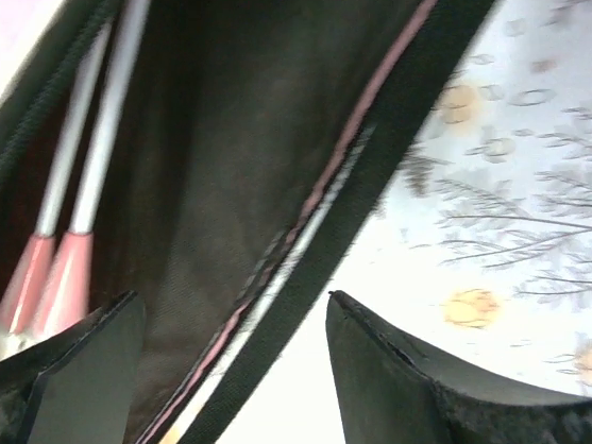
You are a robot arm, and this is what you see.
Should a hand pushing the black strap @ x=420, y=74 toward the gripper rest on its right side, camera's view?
yes
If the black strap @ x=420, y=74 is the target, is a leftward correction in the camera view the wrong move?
yes
